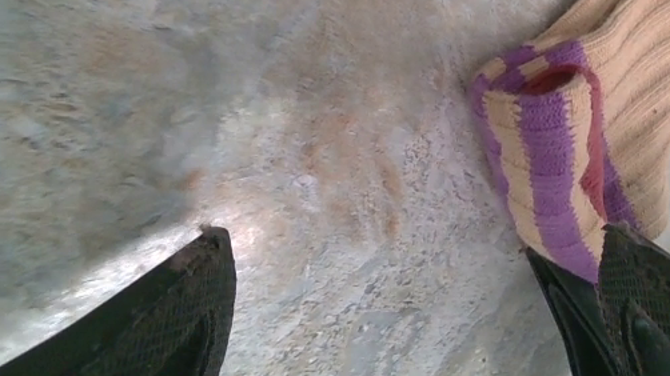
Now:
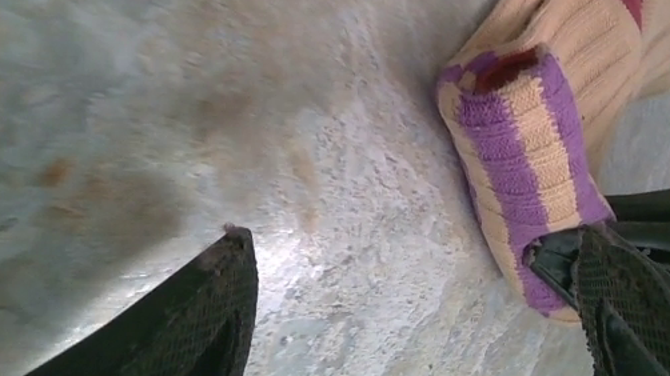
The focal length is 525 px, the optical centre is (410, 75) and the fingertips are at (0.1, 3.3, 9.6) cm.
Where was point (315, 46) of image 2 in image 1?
[412, 71]
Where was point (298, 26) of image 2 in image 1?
[398, 52]
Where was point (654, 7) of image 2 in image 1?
out of view
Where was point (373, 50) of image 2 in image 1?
[462, 74]
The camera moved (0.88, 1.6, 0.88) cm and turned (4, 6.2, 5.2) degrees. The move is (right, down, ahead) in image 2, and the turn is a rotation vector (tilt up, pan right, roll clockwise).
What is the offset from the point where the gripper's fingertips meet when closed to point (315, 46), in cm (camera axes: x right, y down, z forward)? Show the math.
Same point in image 1: (412, 71)
Lens distortion: small
With the camera's turn undone = (412, 71) rotated by (-4, -6.2, -5.2) degrees = (356, 110)
Shift in y = 110 - 46 = 64 px
Pixels from centre = 110 - 75 = 35 px
Depth = (focal length * move down - pixels from centre * move ahead) / shift = (525 * 1.6 - 35 * 0.88) / 64 = (840 - 30.8) / 64 = 809.2 / 64 = 12.6 cm
Right of the camera = (x - centre x) * depth / focal length = (315 - 410) * 12.6 / 525 = -2.3 cm
Down from the camera = (y - centre y) * depth / focal length = (46 - 75) * 12.6 / 525 = -0.7 cm
Offset = (right, down, depth) - fingertips = (-2.3, -0.7, 12.6) - (0.1, 3.3, 9.6) = (-2.4, -4.0, 3.0) cm
Between the fingers? no
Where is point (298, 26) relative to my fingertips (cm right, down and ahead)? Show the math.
Same point in image 1: (398, 52)
Lens distortion: small
With the camera's turn undone = (398, 52) rotated by (-4, -6.2, -5.2) degrees = (340, 92)
Shift in y = 92 - 26 = 66 px
Pixels from centre = 92 - 75 = 17 px
Depth = (focal length * move down - pixels from centre * move ahead) / shift = (525 * 1.6 - 17 * 0.88) / 66 = (840 - 14.96) / 66 = 825.04 / 66 = 12.5 cm
Right of the camera = (x - centre x) * depth / focal length = (298 - 410) * 12.5 / 525 = -2.7 cm
Down from the camera = (y - centre y) * depth / focal length = (26 - 75) * 12.5 / 525 = -1.2 cm
Offset = (right, down, depth) - fingertips = (-2.7, -1.2, 12.5) - (0.1, 3.3, 9.6) = (-2.8, -4.5, 2.9) cm
Between the fingers? no
